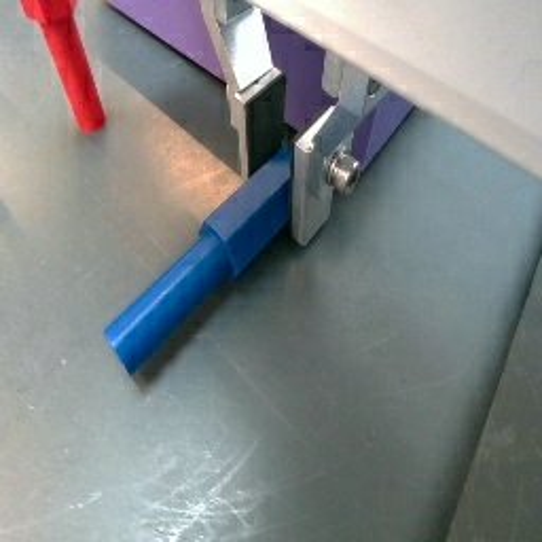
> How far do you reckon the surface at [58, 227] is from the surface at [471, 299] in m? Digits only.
0.182
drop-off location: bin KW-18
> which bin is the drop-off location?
KW-18
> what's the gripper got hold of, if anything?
a blue peg
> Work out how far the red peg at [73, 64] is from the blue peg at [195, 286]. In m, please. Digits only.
0.108
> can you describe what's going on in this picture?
a metal two-finger gripper has a blue peg between its jaws, just above a scratched grey metal surface. a red peg is partly visible at the top left, and there's something flat and purple behind the gripper.
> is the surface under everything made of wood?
no, it looks like grey metal
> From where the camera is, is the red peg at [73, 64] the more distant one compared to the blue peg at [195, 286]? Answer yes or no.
yes
